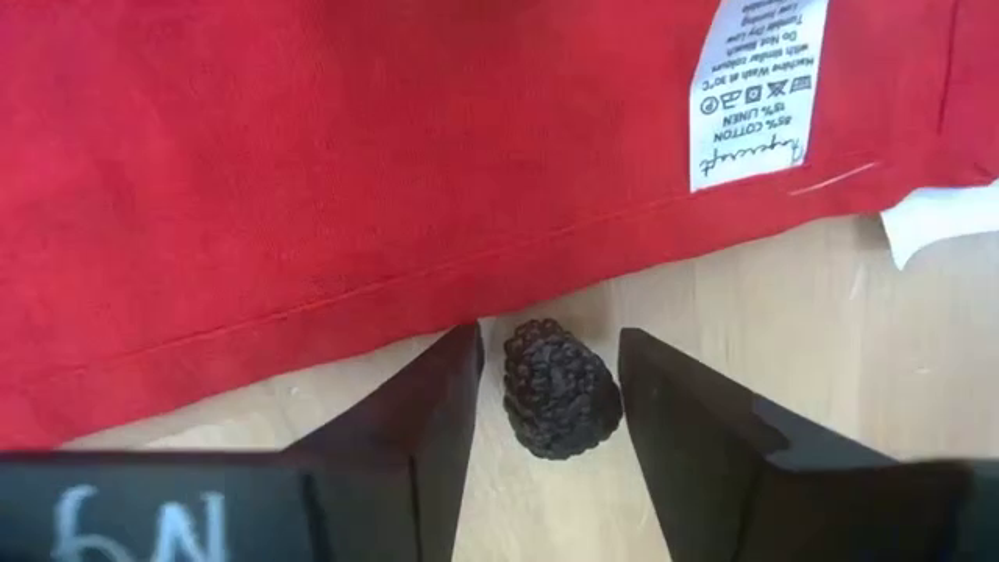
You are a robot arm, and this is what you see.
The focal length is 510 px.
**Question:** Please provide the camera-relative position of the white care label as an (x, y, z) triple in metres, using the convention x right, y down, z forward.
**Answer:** 0.048, -0.034, 0.093

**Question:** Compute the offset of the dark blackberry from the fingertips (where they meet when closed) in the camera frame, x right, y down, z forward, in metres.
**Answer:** 0.001, 0.002, -0.014

